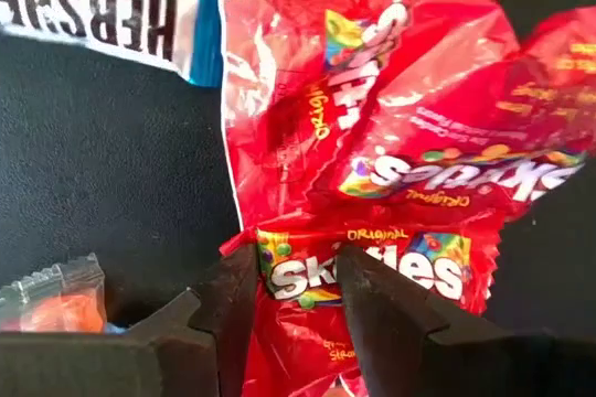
Would you say the blue-and-white wrapper at 78,27 is left or right of the gripper?
A: right B: left
B
Give me the side offset to the red candy packet at 415,269, measured from the fingertips.
A: 3cm to the left B: 3cm to the right
B
To have my jaws aim straight at the blue-and-white wrapper at 78,27, which way in my camera view: up or down?
A: up B: down
A
